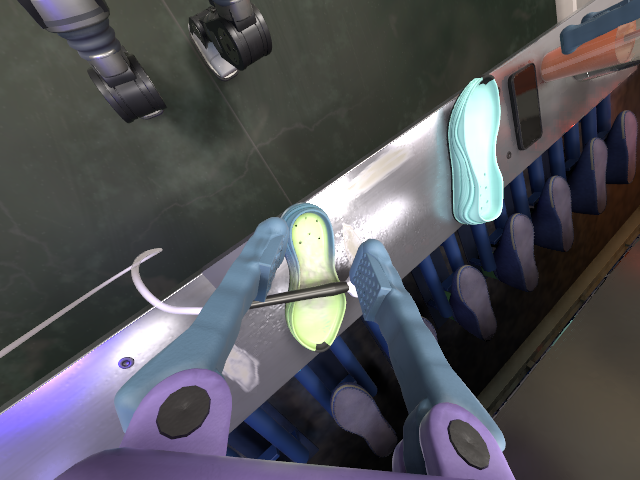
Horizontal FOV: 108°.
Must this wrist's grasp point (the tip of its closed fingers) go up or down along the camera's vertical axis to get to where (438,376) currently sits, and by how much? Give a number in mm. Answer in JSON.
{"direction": "down", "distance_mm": 35}

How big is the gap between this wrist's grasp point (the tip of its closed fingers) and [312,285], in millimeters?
238

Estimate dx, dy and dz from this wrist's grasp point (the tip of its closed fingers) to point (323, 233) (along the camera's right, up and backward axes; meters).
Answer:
(0.005, 0.016, -0.213)

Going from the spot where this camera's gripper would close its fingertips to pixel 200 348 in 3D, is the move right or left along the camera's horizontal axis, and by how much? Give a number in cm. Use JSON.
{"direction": "left", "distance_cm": 3.2}

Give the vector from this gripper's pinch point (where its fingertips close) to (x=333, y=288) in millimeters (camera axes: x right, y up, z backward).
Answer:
(20, -67, -214)

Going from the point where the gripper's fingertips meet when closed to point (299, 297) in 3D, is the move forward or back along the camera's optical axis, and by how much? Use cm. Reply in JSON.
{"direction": "forward", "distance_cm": 19.4}

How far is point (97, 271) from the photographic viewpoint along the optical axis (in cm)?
90.6

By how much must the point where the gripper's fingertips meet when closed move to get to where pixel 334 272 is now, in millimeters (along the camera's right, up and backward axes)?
(22, -44, -226)

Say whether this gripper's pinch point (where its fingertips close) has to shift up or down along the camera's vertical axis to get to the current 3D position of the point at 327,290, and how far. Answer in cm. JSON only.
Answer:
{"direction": "down", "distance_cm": 6.9}

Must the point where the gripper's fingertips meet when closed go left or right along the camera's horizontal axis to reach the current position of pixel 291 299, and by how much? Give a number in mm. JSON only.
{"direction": "left", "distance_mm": 40}

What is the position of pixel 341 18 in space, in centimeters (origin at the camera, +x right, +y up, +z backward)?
(10.2, 104.9, -109.8)

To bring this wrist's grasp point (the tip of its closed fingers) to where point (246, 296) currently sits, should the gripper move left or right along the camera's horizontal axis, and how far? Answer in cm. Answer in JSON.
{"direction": "left", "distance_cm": 2.8}

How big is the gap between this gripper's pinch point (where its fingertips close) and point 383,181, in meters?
0.31

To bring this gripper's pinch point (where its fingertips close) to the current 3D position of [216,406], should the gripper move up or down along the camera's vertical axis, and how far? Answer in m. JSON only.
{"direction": "down", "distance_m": 0.028}

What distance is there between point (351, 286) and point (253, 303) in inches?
5.91

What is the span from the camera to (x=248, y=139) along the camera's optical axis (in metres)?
1.03

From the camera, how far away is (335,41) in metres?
1.11

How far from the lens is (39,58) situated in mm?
748
